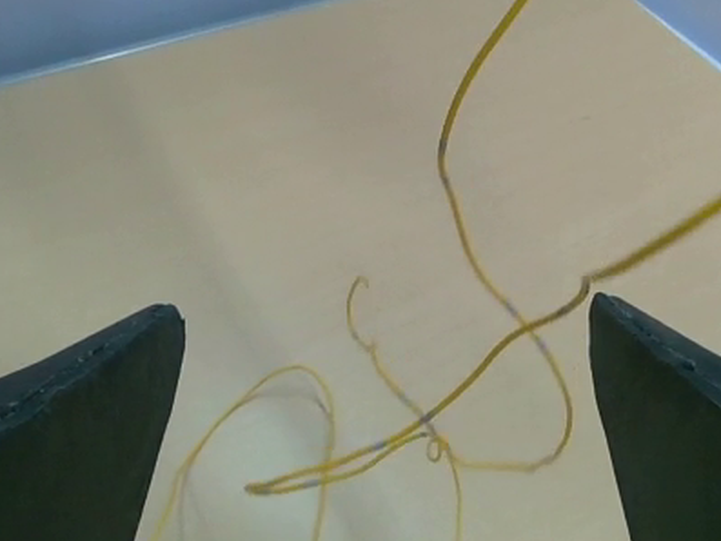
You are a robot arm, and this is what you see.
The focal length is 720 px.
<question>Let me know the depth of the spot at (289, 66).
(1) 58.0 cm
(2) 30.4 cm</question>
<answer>1</answer>
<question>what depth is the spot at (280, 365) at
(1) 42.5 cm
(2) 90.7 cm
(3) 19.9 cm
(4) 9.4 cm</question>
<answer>1</answer>
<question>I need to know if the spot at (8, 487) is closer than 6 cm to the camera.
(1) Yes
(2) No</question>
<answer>2</answer>
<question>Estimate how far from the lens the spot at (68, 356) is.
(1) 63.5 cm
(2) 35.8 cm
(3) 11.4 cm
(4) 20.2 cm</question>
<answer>3</answer>
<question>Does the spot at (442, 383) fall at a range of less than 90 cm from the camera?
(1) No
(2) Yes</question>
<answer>2</answer>
